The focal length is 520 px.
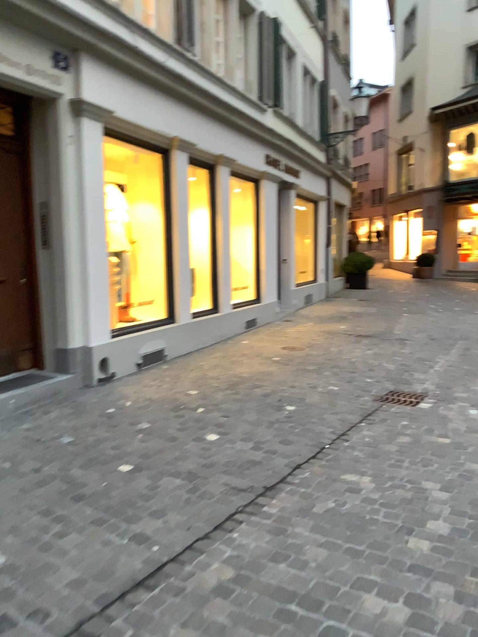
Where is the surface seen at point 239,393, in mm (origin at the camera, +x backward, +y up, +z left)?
(-4988, -776, -10)

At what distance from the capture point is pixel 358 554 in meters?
2.34

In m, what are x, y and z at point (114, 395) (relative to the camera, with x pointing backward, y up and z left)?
(-4.87, -0.78, 1.14)

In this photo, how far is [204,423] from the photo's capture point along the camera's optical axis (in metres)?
4.17

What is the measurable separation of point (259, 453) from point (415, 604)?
1.69 meters

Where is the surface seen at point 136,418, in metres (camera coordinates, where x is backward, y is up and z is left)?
(-4.26, -0.87, 0.82)

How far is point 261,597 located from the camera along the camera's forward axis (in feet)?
6.82

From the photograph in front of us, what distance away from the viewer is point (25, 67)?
4312 millimetres

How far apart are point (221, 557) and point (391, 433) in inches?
77.7

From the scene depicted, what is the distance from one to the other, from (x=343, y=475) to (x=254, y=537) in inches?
34.8

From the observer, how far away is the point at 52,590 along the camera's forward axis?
215 centimetres

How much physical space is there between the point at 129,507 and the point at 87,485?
1.29ft

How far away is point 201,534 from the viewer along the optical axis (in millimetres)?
2566

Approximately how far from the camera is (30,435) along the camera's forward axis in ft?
12.7

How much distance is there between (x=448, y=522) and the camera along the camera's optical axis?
2.57 meters

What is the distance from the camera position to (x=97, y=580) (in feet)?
7.28
